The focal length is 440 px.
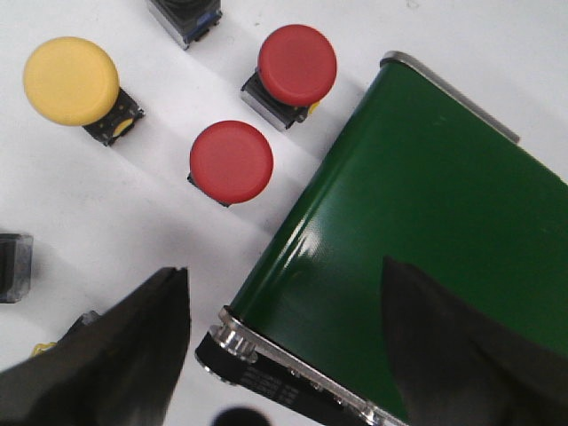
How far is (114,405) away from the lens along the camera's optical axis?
0.221ft

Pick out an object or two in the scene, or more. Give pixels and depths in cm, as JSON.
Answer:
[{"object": "green belt", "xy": [426, 204], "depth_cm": 22.4}, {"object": "yellow button", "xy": [71, 80], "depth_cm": 18.9}, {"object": "grey block", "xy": [13, 266], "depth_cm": 23.0}, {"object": "dark button", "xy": [185, 18], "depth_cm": 23.6}]

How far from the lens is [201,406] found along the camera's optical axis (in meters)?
0.271

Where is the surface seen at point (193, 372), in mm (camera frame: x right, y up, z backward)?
(-56, -108, -270)

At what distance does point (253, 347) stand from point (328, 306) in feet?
0.134

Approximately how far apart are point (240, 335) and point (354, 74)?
0.181 metres

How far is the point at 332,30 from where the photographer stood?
11.40 inches

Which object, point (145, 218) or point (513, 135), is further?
point (145, 218)

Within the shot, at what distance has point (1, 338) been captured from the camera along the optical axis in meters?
0.251

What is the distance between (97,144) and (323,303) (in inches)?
6.36

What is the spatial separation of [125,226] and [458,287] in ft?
0.625

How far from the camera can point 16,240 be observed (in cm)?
23.3

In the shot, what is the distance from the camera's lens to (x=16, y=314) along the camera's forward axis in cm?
25.3

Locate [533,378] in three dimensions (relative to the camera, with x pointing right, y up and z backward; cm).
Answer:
(3.5, -2.6, -6.2)

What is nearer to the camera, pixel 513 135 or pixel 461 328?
pixel 461 328

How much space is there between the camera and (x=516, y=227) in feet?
0.765

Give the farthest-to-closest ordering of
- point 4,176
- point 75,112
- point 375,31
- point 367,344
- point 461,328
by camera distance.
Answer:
point 375,31 → point 4,176 → point 367,344 → point 75,112 → point 461,328

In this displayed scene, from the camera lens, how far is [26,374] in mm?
63
